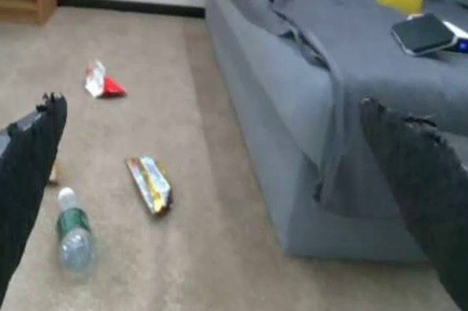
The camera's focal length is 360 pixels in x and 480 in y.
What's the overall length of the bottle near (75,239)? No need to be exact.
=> 15 cm
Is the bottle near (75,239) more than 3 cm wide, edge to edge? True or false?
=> True
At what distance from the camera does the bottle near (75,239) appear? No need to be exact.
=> 61 cm
